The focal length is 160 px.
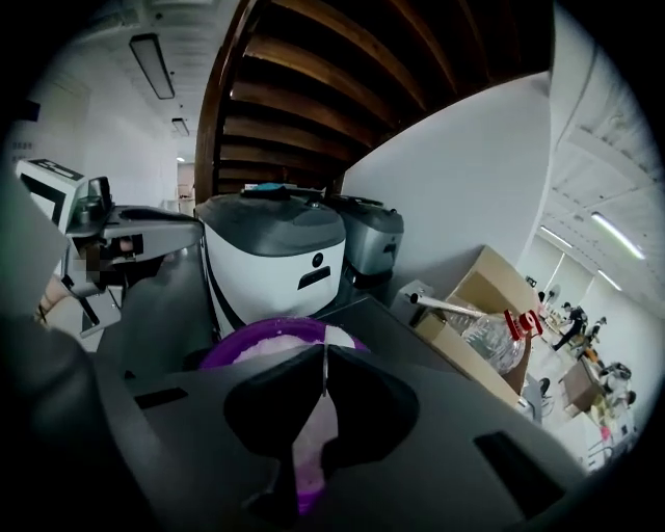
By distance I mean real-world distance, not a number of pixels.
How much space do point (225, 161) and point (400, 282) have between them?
1.82m

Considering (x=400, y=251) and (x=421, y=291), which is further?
(x=400, y=251)

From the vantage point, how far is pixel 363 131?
3.389 ft

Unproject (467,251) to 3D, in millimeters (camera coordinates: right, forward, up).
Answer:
(985, 901, 125)

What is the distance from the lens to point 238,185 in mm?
1415

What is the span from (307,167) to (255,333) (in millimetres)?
1633

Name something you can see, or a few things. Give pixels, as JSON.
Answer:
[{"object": "scoop", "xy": [324, 373]}]

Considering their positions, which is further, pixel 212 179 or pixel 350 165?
pixel 350 165

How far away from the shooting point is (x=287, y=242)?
40.8 centimetres

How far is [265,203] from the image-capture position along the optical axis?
17.88 inches

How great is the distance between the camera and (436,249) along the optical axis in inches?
41.92

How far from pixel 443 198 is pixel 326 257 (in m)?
1.04

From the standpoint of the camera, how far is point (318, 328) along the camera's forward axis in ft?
0.53

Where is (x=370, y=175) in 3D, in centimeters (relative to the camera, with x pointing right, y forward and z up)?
(39.6, 133.0, 89.6)

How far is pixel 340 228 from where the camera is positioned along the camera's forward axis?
0.57 meters

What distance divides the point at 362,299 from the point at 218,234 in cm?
46.7

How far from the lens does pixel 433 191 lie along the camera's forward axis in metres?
0.97

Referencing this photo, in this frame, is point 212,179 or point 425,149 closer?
point 425,149
